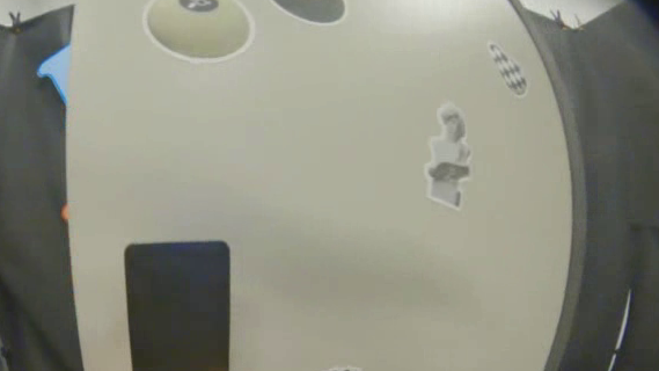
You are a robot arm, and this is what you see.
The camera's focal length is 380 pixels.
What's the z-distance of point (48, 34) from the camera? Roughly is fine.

74 cm

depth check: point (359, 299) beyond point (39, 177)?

no

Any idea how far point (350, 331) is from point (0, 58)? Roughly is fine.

110 cm

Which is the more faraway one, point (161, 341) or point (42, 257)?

point (42, 257)

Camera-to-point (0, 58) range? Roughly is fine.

69 cm

